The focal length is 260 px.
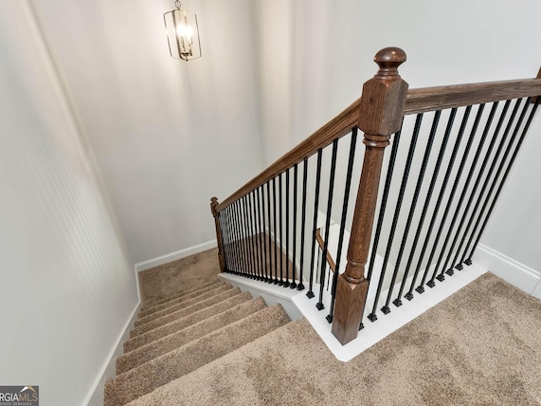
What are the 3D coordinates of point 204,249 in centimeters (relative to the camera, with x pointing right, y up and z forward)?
(-109, -78, 428)

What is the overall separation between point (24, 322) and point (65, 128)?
5.32 ft

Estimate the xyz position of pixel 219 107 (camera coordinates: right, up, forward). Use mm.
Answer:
(-687, 1295, 3511)

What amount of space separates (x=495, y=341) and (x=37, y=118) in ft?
8.97

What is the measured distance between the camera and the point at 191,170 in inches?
146

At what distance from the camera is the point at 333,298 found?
45.6 inches

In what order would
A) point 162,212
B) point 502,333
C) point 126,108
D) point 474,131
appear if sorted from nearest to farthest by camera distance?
1. point 474,131
2. point 502,333
3. point 126,108
4. point 162,212

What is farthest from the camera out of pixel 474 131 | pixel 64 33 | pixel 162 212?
pixel 162 212

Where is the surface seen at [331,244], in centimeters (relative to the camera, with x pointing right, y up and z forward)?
(82, -55, 337)

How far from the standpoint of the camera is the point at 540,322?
1201 mm

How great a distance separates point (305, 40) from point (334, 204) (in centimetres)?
170

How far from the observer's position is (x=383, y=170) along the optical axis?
227cm

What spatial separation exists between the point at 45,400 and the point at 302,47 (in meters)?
3.13

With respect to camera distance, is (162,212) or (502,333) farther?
(162,212)

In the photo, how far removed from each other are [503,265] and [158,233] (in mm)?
3841

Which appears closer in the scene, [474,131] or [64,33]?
[474,131]

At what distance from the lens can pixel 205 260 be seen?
412 cm

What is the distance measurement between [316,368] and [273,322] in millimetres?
507

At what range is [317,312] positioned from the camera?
1283mm

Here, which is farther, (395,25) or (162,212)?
(162,212)

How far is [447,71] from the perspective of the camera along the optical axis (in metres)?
1.50

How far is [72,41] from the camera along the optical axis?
8.54 ft

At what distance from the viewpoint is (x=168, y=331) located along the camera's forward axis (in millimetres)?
2085
